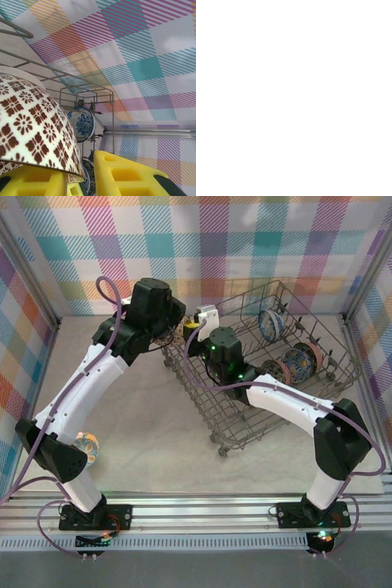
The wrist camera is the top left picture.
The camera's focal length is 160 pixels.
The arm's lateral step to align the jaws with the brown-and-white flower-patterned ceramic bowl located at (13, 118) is 0.027m to the left.
